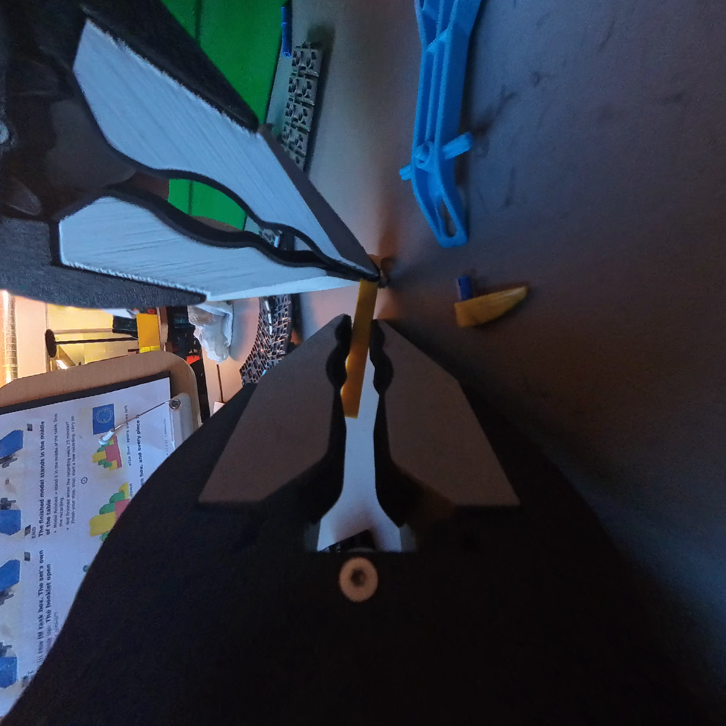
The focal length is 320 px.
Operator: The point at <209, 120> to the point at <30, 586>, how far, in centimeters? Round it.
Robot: About 48 cm.
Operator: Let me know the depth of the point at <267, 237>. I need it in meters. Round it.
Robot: About 0.22 m.
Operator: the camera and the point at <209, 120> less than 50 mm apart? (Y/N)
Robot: N.
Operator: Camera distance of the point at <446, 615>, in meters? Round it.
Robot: About 0.05 m.
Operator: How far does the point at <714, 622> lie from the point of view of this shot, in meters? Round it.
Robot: About 0.07 m.
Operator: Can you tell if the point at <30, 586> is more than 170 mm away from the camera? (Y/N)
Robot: Y.
